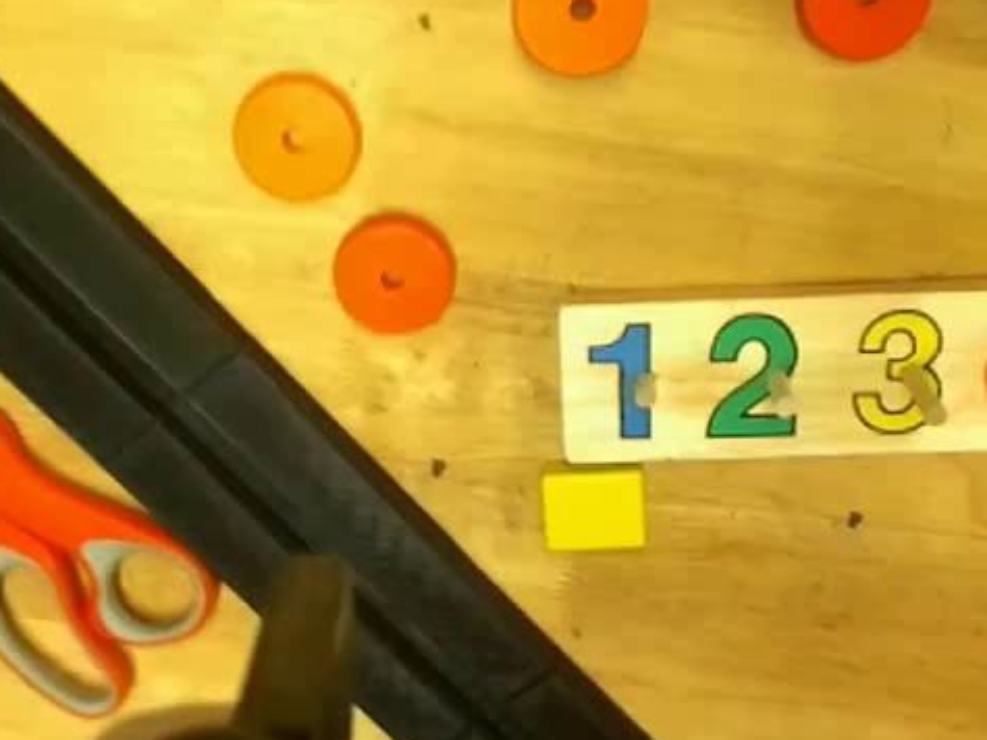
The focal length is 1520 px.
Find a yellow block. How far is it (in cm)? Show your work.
Location: (595, 508)
Edge pixels: (541, 510), (647, 510)
Size in pixels = 647 − 541 = 106 px
Physical size ≈ 3.4 cm
Depth = focal length × physical size / size in pixels = 1520 × 3.4 / 106 = 48.8 cm
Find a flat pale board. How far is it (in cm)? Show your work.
Location: (821, 341)
Edge pixels: (916, 287), (922, 451)
Size in pixels = √((922 − 916)² + (451 − 287)²) = 164 px
Physical size ≈ 5.3 cm
Depth = focal length × physical size / size in pixels = 1520 × 5.3 / 164 = 49.1 cm
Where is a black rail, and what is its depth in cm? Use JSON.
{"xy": [17, 215], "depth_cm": 45.5}
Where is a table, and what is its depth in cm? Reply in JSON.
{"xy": [807, 175], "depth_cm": 45.3}
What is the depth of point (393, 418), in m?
0.49
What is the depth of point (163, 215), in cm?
46.5
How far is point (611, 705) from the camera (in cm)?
52.9
